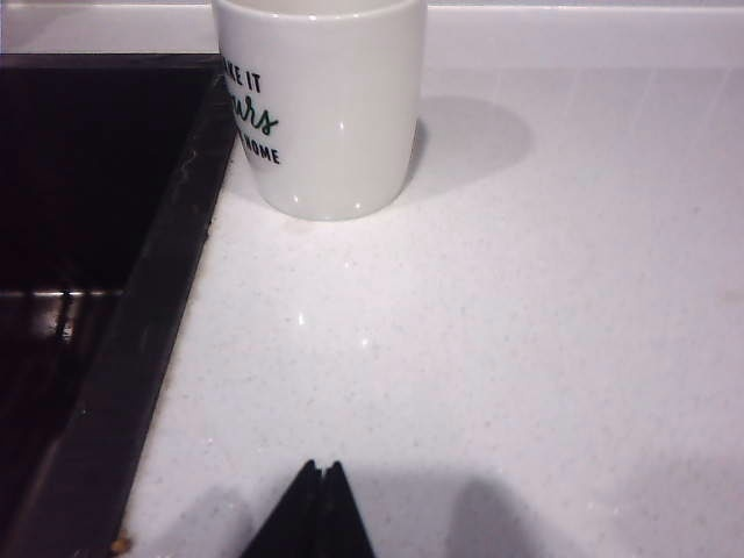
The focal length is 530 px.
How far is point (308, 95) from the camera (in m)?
0.20
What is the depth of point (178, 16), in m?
0.43
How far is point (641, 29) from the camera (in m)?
0.44
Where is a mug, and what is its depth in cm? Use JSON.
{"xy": [331, 105], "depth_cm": 20.8}
